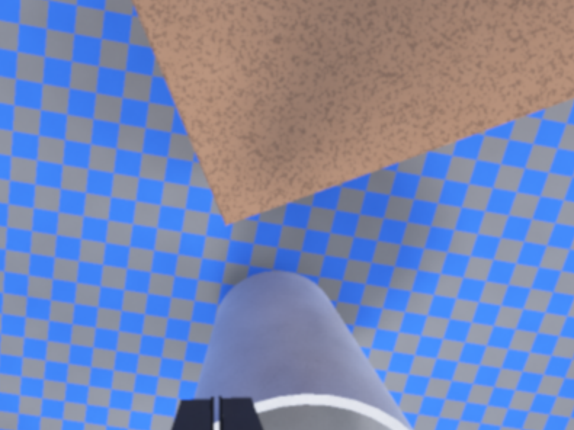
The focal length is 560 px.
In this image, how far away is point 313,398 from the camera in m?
0.150

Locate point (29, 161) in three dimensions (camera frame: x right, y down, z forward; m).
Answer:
(-0.105, -0.022, 0.221)

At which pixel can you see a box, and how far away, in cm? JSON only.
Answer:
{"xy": [388, 44], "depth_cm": 16.1}

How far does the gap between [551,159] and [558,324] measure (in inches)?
3.13

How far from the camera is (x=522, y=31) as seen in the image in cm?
16.4

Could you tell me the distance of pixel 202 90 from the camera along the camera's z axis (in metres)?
0.160

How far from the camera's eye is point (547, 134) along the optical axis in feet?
0.784

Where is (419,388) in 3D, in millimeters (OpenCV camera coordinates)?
(62, 82, 275)

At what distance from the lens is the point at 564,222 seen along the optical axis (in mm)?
253

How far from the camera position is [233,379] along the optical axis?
166mm

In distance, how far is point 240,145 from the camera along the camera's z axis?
6.56 inches

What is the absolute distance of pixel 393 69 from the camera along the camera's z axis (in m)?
0.164

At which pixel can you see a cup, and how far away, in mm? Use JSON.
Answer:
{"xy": [301, 363], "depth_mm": 166}
